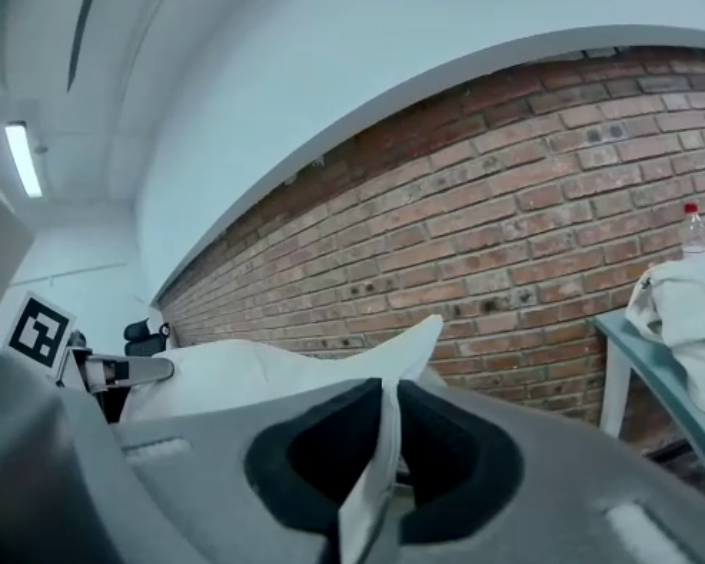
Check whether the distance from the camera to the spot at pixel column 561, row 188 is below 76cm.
yes
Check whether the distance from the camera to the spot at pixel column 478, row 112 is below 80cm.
yes
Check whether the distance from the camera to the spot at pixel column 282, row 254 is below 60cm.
no
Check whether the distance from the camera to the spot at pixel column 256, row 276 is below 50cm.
no
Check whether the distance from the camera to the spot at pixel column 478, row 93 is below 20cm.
no
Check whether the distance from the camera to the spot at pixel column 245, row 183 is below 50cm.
no
